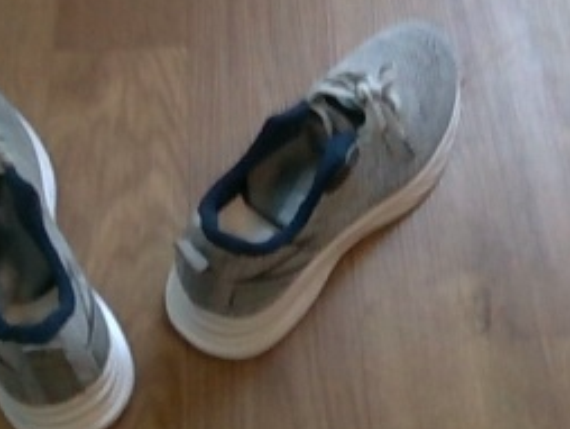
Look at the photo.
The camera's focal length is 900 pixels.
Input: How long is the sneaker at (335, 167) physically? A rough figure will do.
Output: Best guess, 0.26 m.
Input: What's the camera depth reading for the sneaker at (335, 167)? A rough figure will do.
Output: About 0.50 m from the camera.
